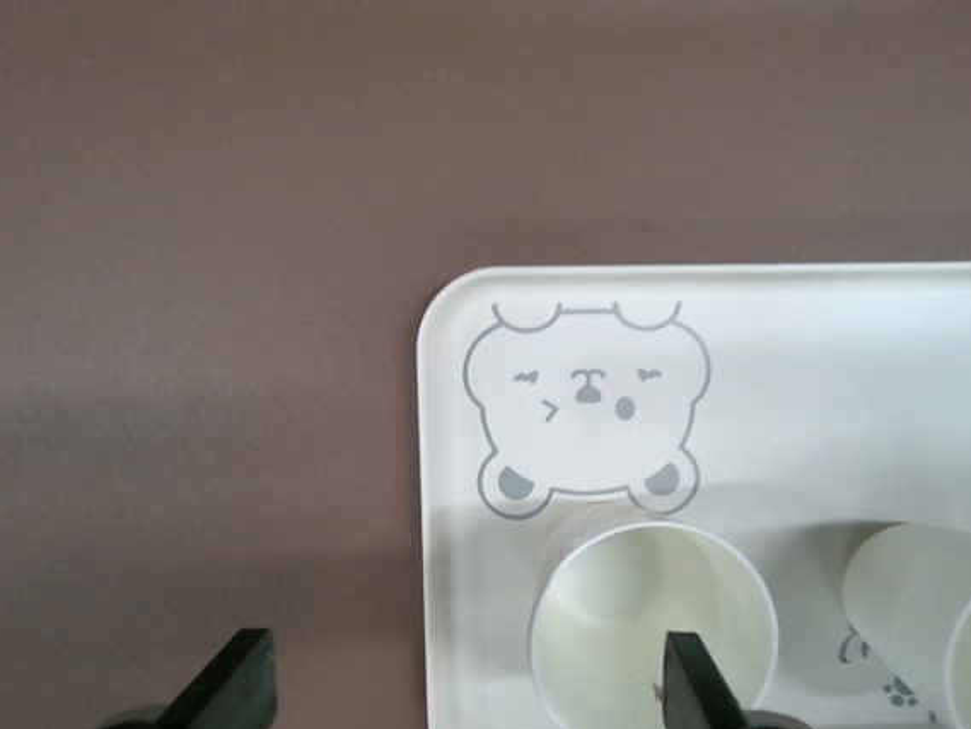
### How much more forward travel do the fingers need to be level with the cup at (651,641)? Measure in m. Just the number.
0.112

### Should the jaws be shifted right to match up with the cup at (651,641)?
Yes

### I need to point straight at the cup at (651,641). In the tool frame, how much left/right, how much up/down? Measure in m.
right 0.070 and down 0.042

